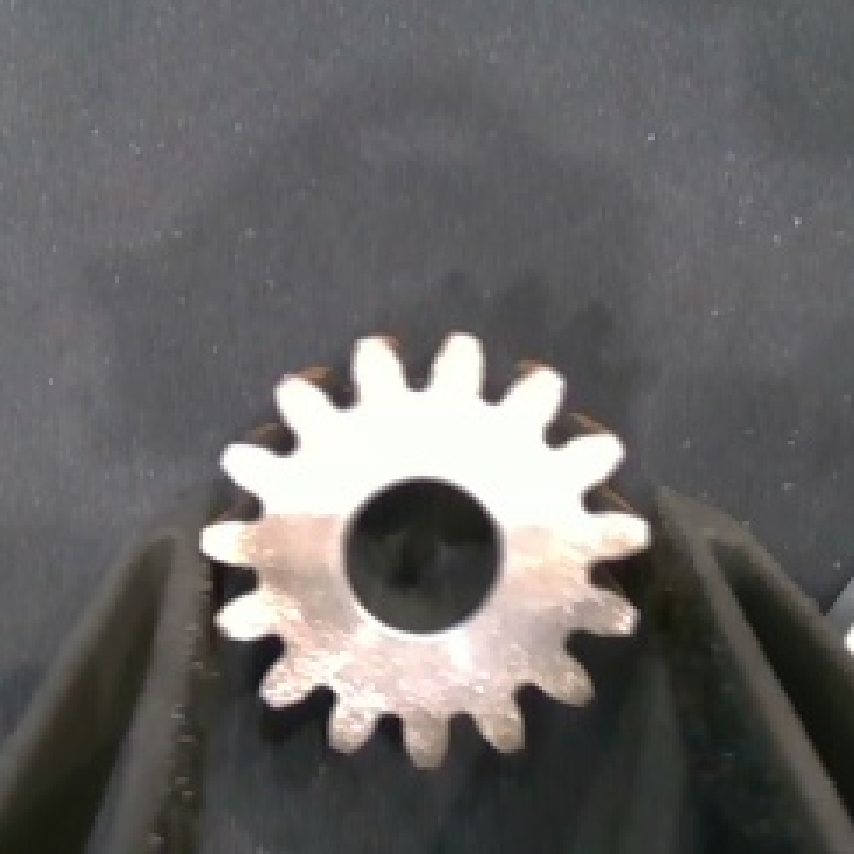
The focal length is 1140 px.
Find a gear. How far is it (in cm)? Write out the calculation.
Location: (407, 435)
Edges: (389, 343), (456, 711)
Span in the image = √((456 − 389)² + (711 − 343)²) = 374 px
Physical span ≈ 3.7 cm
Distance = focal length × physical span / span in the image = 1140 × 3.7 / 374 = 11.3 cm
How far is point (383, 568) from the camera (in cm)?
12.3
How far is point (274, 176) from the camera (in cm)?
12.1
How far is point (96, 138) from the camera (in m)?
0.122
